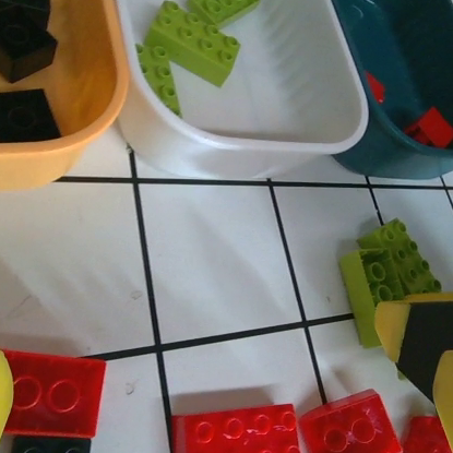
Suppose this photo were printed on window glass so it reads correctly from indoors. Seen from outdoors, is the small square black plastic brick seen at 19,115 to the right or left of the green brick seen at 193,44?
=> right
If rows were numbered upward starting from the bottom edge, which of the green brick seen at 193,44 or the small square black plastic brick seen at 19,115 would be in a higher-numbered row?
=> the green brick
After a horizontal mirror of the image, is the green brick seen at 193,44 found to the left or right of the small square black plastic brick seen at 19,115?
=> left
